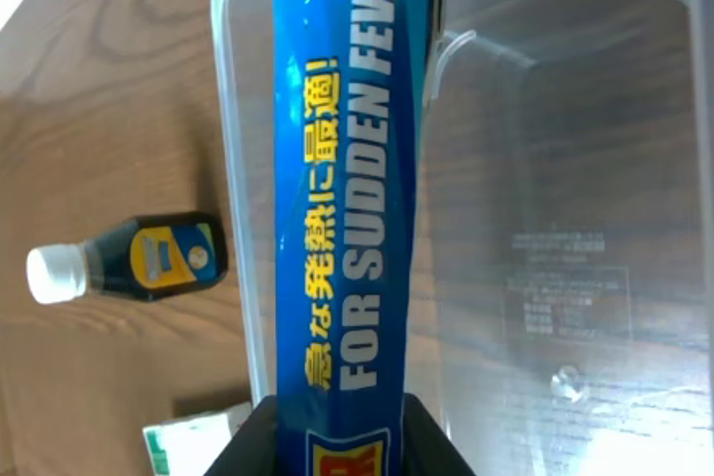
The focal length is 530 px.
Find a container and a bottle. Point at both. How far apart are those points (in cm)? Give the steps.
Container: at (584, 367), depth ≈ 19.7 cm
Bottle: at (157, 258), depth ≈ 31.2 cm
Offset across the image ≈ 20.2 cm
Depth offset = 31.2 − 19.7 = 11.5 cm
Straight-line distance = √(offset across the image² + depth offset²) = √(20.2² + 11.5²) = 23.2 cm
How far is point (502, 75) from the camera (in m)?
0.205
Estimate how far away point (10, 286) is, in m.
0.706
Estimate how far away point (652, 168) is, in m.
0.174
